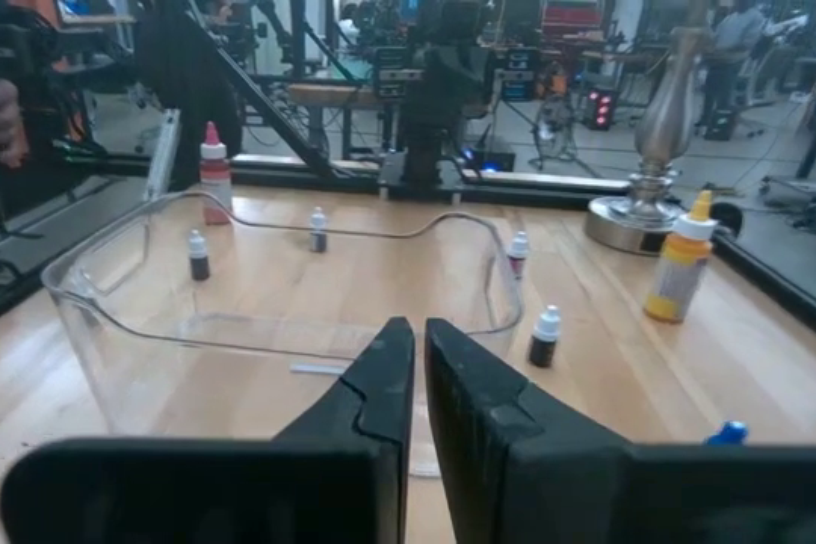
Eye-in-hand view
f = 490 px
Prompt: I want to know how far the yellow bottle is from the camera. Roughly is fine.
Response: approx. 41 cm

Prompt: How long is the yellow bottle at its longest point? Roughly is fine.
Response: approx. 12 cm

